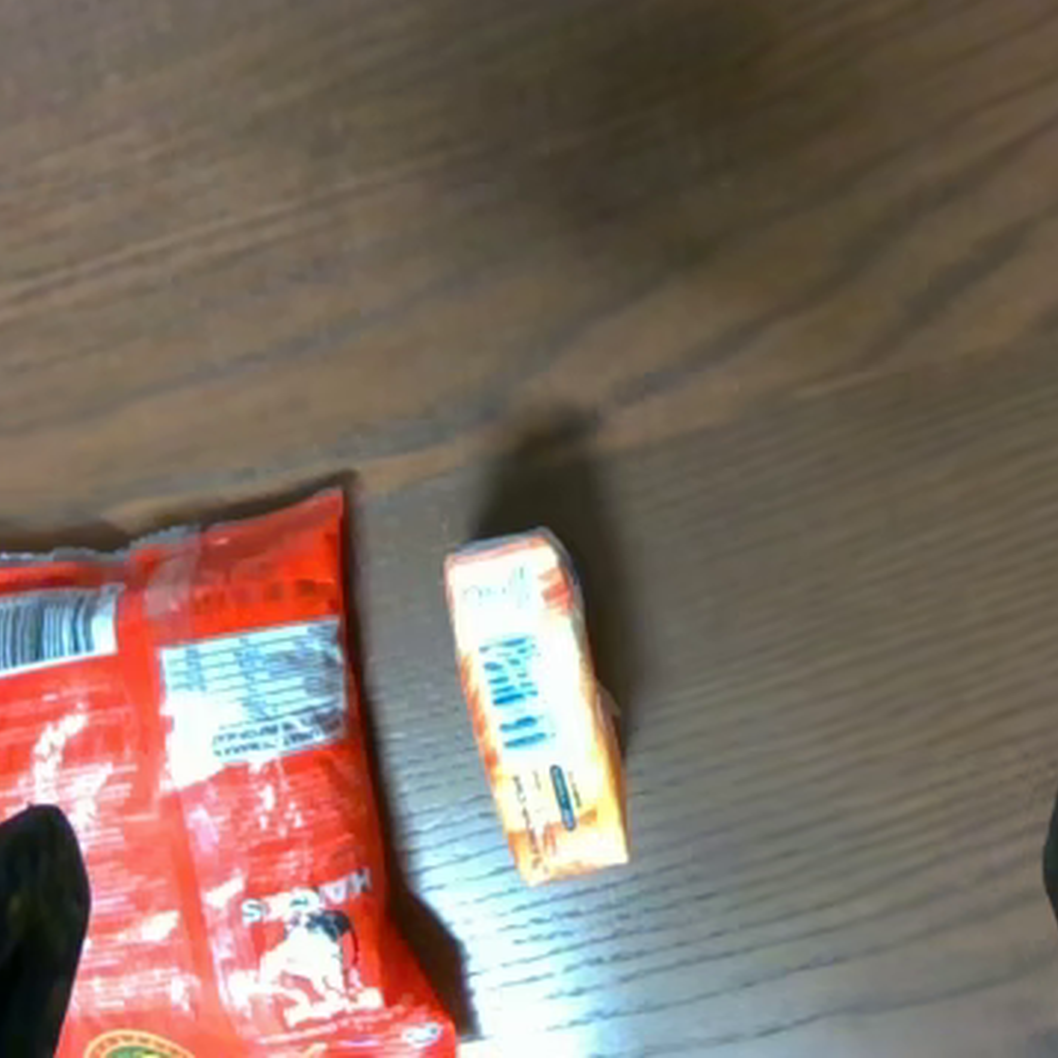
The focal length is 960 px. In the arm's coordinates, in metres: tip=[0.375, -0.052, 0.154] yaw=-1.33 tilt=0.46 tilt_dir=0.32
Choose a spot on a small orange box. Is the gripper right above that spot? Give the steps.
Small orange box: at (527, 672)
Spot straight below the gripper: (562, 699)
Error right in the image ≈ -0.008 m
Error up in the image ≈ 0.006 m
Image right, in the arm's axes = (cos(yaw), sin(yaw)) = (cos(-1.33), sin(-1.33)) = (0.238, -0.971)
Image up, in the arm's axes = (-sin(yaw), cos(yaw)) = (0.971, 0.238)
Move = error right × image right + error up × image up = -0.008 × (0.238, -0.971) + 0.006 × (0.971, 0.238) = (0.004, 0.009) m
Target = tip + move = (0.375, -0.052) + (0.004, 0.009) = (0.379, -0.043) m
Distance to move = √(0.004² + 0.009²) = 0.010 m
Lined up (within 0.02 m)? 0.010 < 0.02, so yes
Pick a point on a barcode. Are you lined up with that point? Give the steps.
Barcode: at (28, 630)
Spot straight below the gripper: (562, 699)
Error right in the image ≈ -0.133 m
Error up in the image ≈ 0.011 m
Image right, in the arm's axes = (cos(yaw), sin(yaw)) = (cos(-1.33), sin(-1.33)) = (0.238, -0.971)
Image up, in the arm's axes = (-sin(yaw), cos(yaw)) = (0.971, 0.238)
Move = error right × image right + error up × image up = -0.133 × (0.238, -0.971) + 0.011 × (0.971, 0.238) = (-0.021, 0.132) m
Target = tip + move = (0.375, -0.052) + (-0.021, 0.132) = (0.354, 0.080) m
Distance to move = √((-0.021)² + 0.132²) = 0.134 m
Lined up (within 0.02 m)? 0.134 ≥ 0.02, so no
